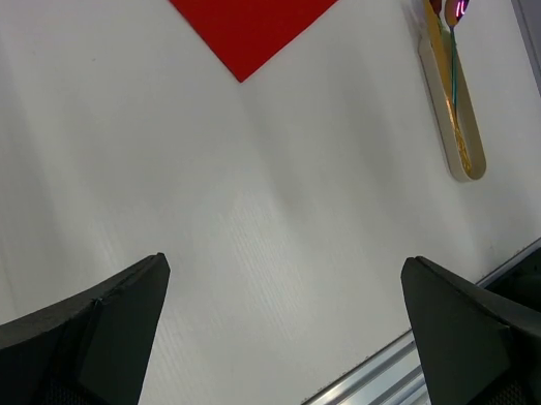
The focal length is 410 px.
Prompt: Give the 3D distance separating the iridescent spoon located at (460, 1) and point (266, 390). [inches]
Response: 19.4 inches.

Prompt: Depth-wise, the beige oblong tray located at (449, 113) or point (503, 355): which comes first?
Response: Point (503, 355).

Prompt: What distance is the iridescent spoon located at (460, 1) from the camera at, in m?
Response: 0.484 metres.

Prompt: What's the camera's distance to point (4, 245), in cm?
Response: 30.3 centimetres.

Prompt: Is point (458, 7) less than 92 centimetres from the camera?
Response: Yes.

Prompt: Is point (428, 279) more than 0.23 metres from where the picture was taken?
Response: No.

